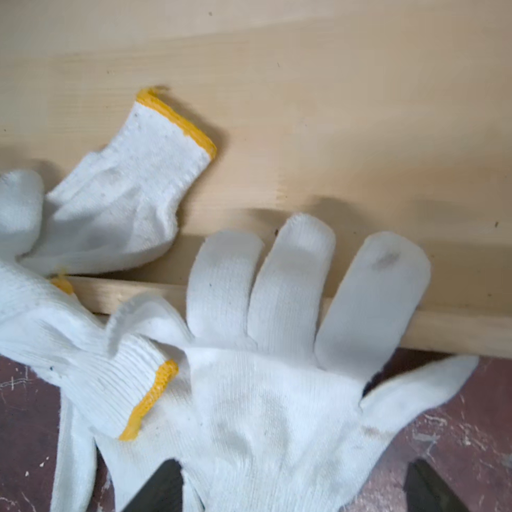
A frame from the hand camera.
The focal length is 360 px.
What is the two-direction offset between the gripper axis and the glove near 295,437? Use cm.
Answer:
right 0.1, then down 7.2
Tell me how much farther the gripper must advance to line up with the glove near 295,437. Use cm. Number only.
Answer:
7.4
